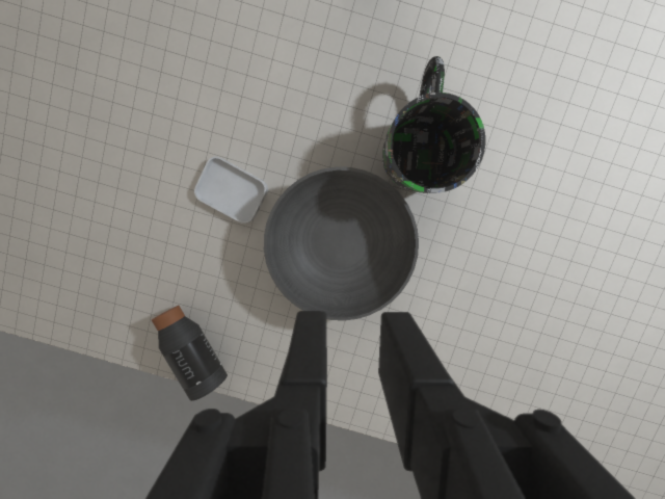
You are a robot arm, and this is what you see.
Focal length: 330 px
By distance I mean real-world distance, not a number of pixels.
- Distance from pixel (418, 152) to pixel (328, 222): 0.117 m
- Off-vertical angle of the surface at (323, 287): 48°
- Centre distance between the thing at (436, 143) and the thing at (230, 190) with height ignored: 0.196 m
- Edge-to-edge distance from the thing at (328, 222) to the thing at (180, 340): 0.109 m
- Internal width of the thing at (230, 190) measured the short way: 0.047 m
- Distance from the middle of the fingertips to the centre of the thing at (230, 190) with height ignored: 0.135 m
